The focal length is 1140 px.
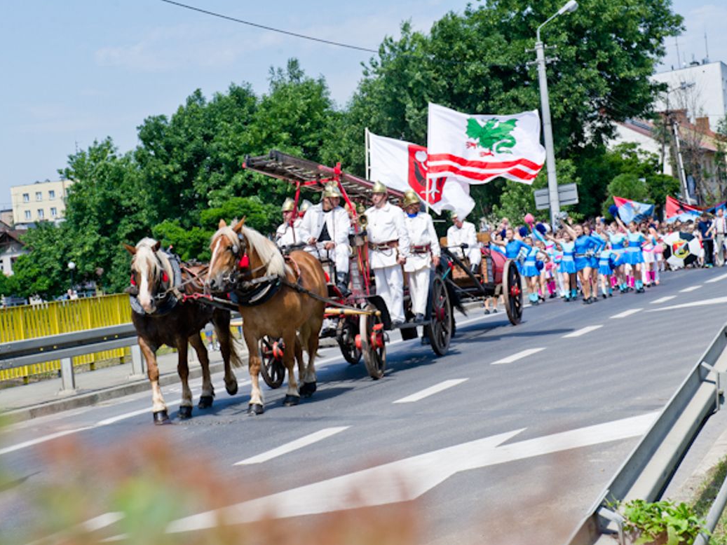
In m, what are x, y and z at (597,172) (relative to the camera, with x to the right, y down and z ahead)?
(10.49, -4.48, 51.33)

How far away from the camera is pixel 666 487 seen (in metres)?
4.31

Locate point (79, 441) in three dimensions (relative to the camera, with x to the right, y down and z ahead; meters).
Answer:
(-0.28, 0.17, 1.13)

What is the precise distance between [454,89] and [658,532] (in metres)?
45.0

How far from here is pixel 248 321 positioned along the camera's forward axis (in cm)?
1125

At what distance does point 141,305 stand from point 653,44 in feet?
139

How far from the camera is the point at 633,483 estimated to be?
410 centimetres

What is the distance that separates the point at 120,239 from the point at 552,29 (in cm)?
3377

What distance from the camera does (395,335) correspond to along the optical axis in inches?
821

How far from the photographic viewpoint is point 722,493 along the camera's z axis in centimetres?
425

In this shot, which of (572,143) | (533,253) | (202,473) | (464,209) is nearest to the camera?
(202,473)

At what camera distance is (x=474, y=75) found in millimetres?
46355

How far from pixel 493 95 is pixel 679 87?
103ft

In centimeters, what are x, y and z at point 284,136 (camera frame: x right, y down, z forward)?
(-414, -715, 6035)

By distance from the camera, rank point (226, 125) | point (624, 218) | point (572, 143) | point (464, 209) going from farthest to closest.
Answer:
point (226, 125) > point (572, 143) > point (624, 218) > point (464, 209)

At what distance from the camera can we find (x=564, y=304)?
2489cm

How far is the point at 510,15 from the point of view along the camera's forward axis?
157ft

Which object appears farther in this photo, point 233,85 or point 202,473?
point 233,85

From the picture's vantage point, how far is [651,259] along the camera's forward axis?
28506 mm

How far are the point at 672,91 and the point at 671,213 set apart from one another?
32.2 meters

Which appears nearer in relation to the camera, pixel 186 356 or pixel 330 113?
pixel 186 356

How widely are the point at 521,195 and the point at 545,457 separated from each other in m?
41.3

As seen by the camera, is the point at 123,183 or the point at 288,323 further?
the point at 123,183
